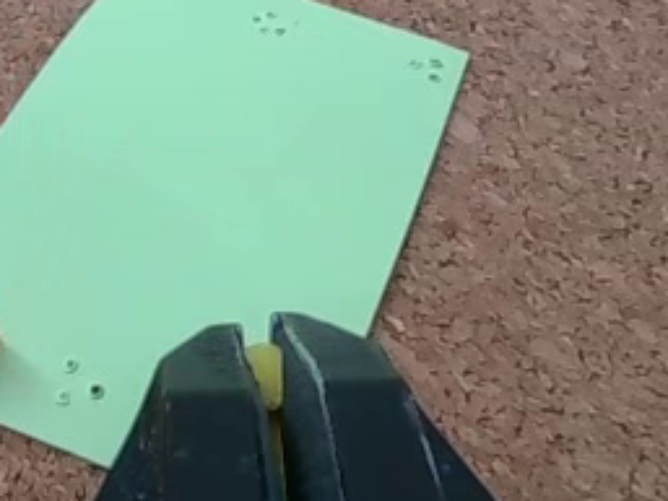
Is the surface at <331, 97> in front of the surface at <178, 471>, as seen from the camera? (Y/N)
N
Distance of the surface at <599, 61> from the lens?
148 millimeters
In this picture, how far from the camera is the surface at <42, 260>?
114 millimeters
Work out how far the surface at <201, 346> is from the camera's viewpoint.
93 millimeters
